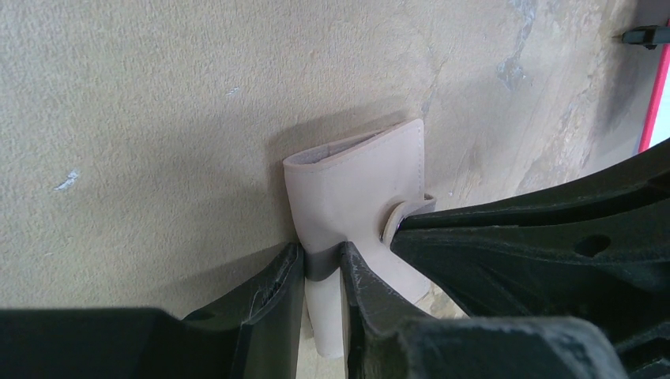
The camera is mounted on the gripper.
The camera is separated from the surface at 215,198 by twelve centimetres.
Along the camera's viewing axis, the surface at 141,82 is ten centimetres out.
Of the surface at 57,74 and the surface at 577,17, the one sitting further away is the surface at 577,17.
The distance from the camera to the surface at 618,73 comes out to thirty-three centimetres.
